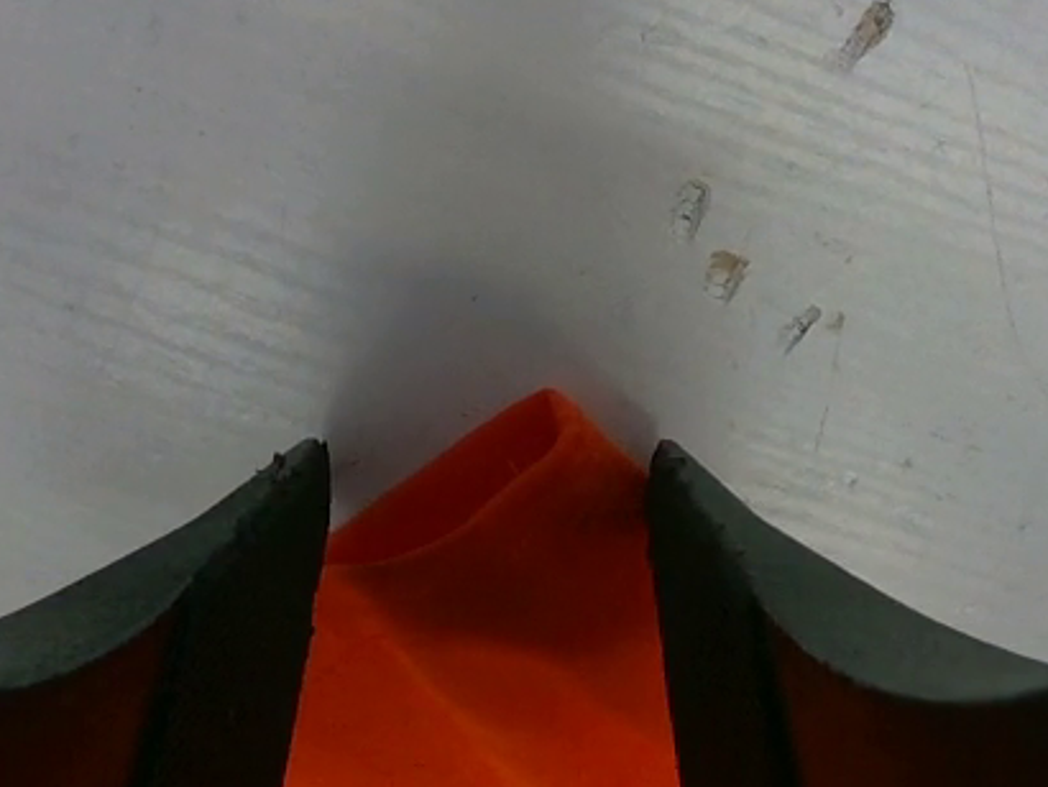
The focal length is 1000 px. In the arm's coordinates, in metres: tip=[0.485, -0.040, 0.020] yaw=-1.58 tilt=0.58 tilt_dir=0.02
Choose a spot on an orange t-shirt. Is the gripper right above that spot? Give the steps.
Orange t-shirt: pixel (489, 698)
Going straight down, the gripper lands at: (477, 512)
Error right in the picture ≈ 0.001 m
Error up in the picture ≈ -0.032 m
Picture right, in the arm's axes = (cos(yaw), sin(yaw)) = (cos(-1.58), sin(-1.58)) = (-0.009, -1.000)
Picture up, in the arm's axes = (-sin(yaw), cos(yaw)) = (1.000, -0.009)
Move = error right × picture right + error up × picture up = 0.001 × (-0.009, -1.000) + (-0.032) × (1.000, -0.009) = (-0.032, -0.001) m
New position = tip + move = (0.485, -0.040) + (-0.032, -0.001) = (0.453, -0.041) m
Length of the move = √((-0.032)² + (-0.001)²) = 0.032 m
Lined up (within 0.02 m)? 0.032 ≥ 0.02, so no
